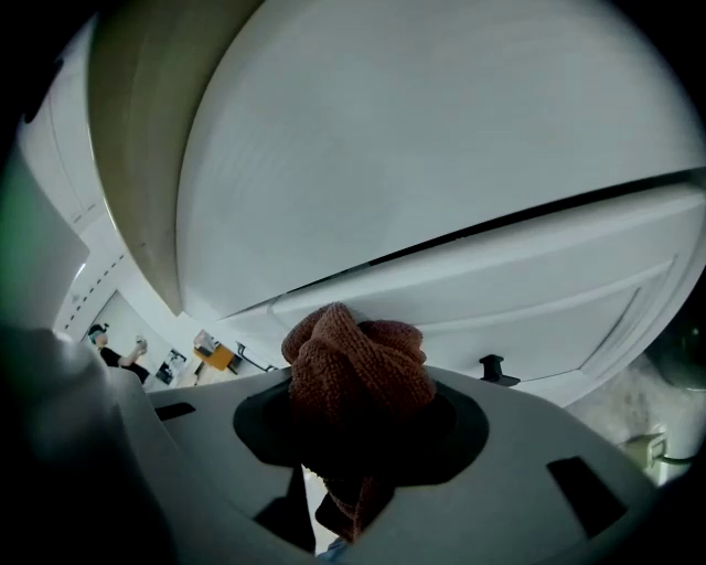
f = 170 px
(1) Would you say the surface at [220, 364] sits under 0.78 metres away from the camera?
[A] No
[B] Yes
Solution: [A] No
